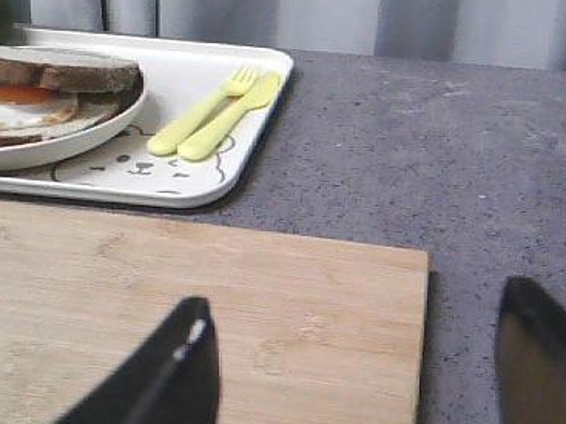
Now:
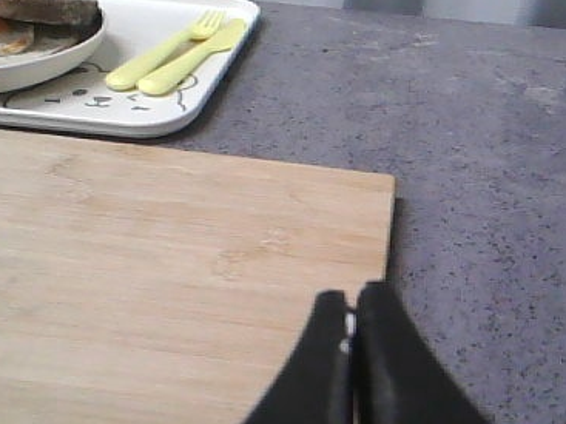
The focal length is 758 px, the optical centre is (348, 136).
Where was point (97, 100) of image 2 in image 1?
[140, 167]
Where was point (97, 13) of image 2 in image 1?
[139, 76]
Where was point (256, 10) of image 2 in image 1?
[290, 62]
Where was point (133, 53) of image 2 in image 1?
[173, 113]
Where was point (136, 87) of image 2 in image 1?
[176, 151]
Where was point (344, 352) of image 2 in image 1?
on the gripper
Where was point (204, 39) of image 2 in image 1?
[240, 95]
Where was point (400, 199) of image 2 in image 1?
[434, 273]
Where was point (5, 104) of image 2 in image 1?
[53, 173]
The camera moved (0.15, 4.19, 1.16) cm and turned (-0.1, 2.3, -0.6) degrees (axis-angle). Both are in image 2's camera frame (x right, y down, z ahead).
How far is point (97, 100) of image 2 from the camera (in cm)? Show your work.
In image 1: (140, 167)
Lens distortion: small
With the camera's turn undone = (140, 167) rotated by (0.1, -2.3, 0.6) degrees = (107, 164)
Shift in y = 164 - 100 = 64 px
Pixels from centre = 164 - 136 = 28 px
Depth = (focal length * move down - pixels from centre * move ahead) / shift = (758 * 4.19 - 28 * 1.16) / 64 = (3176.02 - 32.48) / 64 = 3143.54 / 64 = 49.1 cm
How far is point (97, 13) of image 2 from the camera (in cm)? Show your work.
In image 1: (139, 76)
Lens distortion: small
With the camera's turn undone = (139, 76) rotated by (0.1, -2.3, 0.6) degrees = (107, 72)
Shift in y = 72 - 13 = 59 px
Pixels from centre = 72 - 136 = -64 px
Depth = (focal length * move down - pixels from centre * move ahead) / shift = (758 * 4.19 - (-64) * 1.16) / 59 = (3176.02 - (-74.24)) / 59 = 3250.26 / 59 = 55.1 cm
